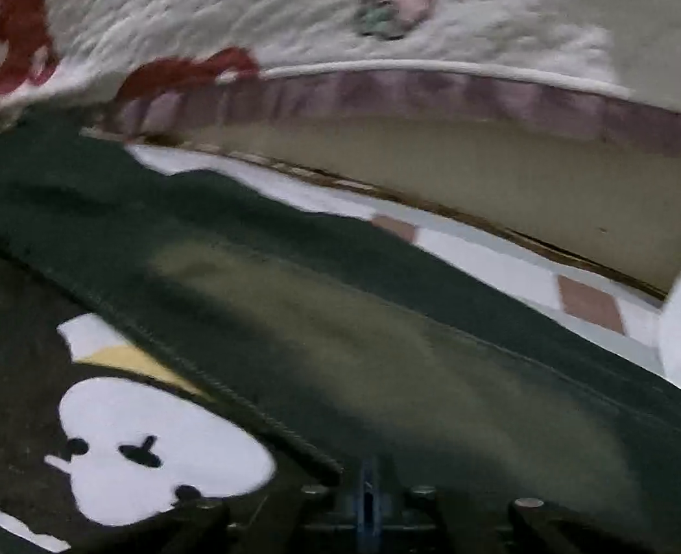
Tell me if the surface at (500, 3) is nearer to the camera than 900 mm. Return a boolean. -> True
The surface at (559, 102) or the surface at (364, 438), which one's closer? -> The surface at (364, 438).
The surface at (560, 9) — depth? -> 362 mm.
